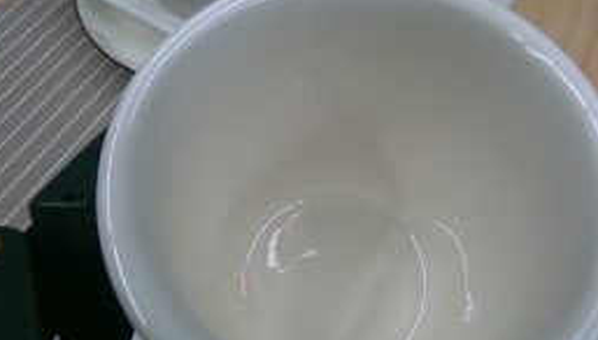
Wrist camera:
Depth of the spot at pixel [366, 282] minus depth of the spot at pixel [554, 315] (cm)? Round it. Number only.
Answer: 3
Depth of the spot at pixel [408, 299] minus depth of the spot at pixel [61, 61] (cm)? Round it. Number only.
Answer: -23
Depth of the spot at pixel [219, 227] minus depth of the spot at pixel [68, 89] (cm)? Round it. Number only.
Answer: -22
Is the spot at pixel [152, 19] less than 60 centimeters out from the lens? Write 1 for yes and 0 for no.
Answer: 1
